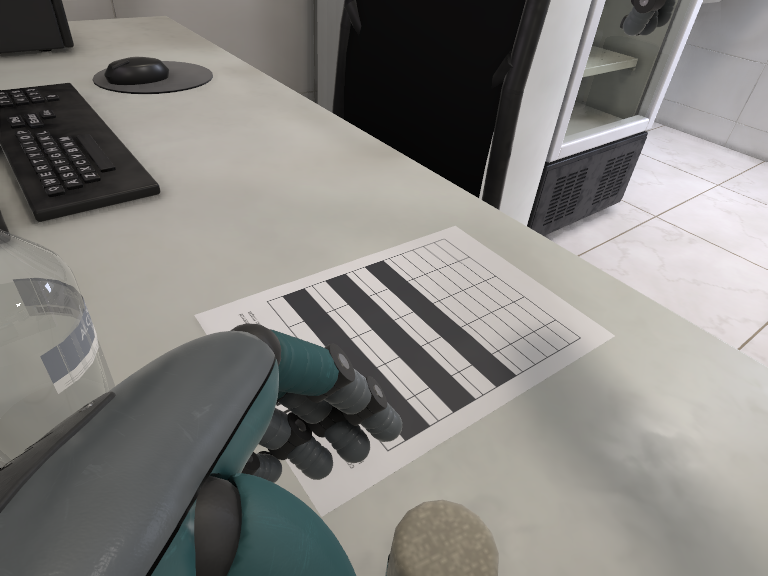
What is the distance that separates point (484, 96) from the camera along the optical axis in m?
0.792

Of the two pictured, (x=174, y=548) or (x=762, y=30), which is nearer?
(x=174, y=548)

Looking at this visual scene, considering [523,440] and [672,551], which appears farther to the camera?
[523,440]

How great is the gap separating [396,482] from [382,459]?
18 millimetres

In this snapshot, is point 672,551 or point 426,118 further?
point 426,118

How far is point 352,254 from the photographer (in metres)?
0.520

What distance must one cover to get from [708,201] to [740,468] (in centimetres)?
245.1

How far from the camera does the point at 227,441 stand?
100mm

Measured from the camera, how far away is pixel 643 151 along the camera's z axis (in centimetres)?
281.8

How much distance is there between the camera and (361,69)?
3.297 feet

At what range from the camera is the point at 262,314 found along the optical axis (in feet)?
1.439

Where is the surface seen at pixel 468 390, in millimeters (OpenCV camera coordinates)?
(64, 78, 389)

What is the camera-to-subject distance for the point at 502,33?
740 millimetres

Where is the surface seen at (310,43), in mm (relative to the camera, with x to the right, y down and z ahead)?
(-243, -807, 1696)

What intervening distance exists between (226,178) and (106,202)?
13.7 centimetres

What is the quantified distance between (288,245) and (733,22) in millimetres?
3262

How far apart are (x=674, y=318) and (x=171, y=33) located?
116.3 cm

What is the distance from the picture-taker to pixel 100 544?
0.070 metres

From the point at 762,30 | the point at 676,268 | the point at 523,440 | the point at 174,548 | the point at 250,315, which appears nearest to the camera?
the point at 174,548

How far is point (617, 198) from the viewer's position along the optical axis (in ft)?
7.124

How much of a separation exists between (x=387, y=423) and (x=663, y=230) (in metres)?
2.277

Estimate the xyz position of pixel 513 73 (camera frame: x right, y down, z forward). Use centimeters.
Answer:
(18.3, -30.3, 72.6)

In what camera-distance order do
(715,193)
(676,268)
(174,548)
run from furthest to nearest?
1. (715,193)
2. (676,268)
3. (174,548)
